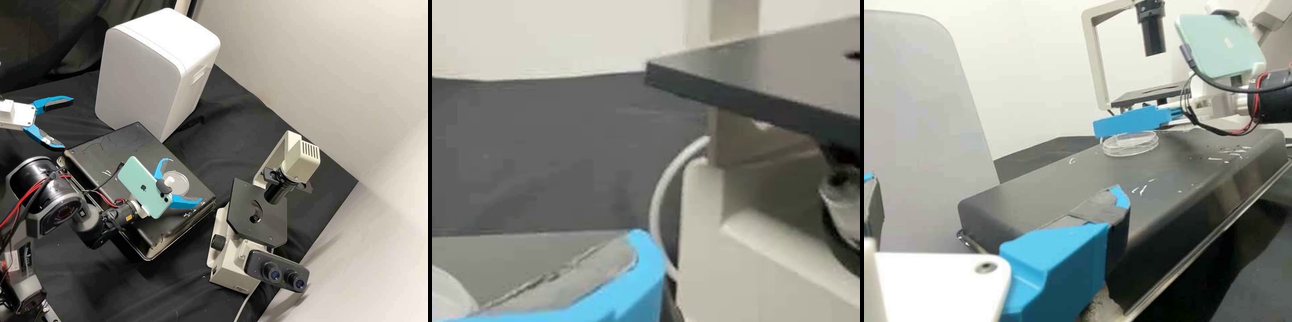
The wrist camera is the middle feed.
The distance between the lens and the spot at pixel <773, 283> is 29.3cm.
The distance between the lens and the spot at pixel <577, 224> is 58.7cm.
The distance between the lens and the spot at pixel <782, 105> is 22.9cm.
The distance between the lens and the spot at pixel <513, 76> is 112.6cm.
The distance between the lens and the spot at pixel <575, 112> is 86.9cm.
The distance between the lens and the spot at pixel <751, 168> is 32.8cm.
The range from the camera to the spot at pixel <526, 44> is 110.0cm.
